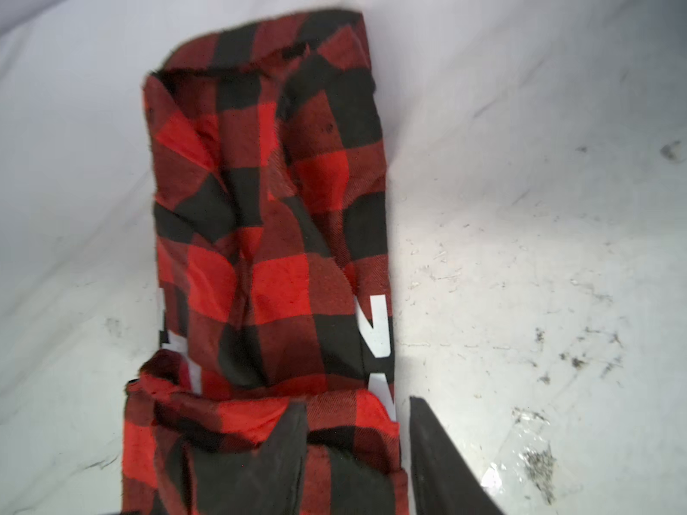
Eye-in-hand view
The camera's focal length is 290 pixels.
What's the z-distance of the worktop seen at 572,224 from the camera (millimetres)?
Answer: Estimated at 153 millimeters.
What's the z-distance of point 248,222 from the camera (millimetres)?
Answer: Estimated at 208 millimeters.
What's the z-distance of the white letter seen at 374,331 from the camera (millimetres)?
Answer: Estimated at 180 millimeters.
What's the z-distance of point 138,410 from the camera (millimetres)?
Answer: Estimated at 202 millimeters.
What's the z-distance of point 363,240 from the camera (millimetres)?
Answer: Estimated at 181 millimeters.
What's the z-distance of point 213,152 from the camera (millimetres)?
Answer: Estimated at 212 millimeters.
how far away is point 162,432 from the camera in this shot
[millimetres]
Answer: Close to 191 millimeters.
